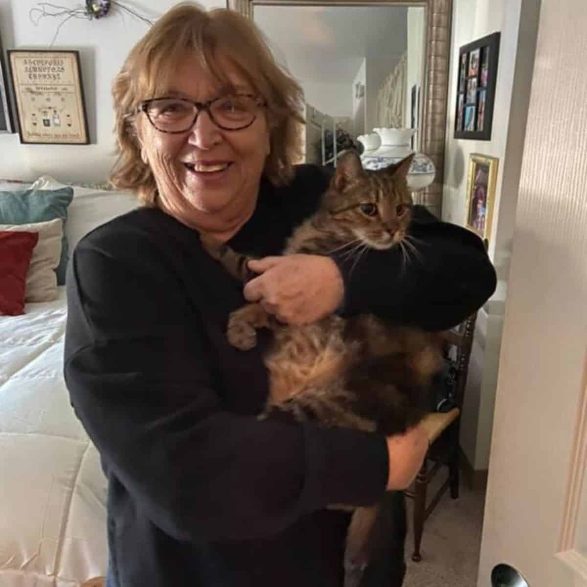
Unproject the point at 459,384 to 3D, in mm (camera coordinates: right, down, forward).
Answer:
(608, 334, 2191)

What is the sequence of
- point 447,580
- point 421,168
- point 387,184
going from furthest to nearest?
point 421,168 → point 447,580 → point 387,184

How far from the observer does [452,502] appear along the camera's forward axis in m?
2.37

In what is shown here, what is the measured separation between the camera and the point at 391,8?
272 centimetres

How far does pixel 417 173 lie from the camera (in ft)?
8.18

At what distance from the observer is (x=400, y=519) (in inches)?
39.3

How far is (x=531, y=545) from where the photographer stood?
72cm

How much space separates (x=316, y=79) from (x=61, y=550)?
2.25 meters

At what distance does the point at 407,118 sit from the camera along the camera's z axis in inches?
112

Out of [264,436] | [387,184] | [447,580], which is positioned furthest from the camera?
[447,580]

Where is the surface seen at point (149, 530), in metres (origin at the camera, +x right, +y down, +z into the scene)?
(-0.19, 0.31, 0.79)

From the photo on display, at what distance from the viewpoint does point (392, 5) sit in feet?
8.89

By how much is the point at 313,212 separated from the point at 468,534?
1642mm

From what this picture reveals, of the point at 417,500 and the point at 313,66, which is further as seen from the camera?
the point at 313,66

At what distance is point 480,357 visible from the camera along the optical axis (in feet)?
7.74

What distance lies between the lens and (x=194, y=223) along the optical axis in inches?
35.3

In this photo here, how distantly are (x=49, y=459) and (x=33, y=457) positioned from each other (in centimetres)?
3

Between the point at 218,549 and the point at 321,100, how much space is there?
7.75 feet

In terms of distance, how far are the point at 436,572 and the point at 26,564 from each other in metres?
1.35

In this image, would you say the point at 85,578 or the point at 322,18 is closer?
the point at 85,578

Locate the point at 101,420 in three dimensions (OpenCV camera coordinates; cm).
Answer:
(-21, 14, 66)

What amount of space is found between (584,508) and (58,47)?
309 centimetres
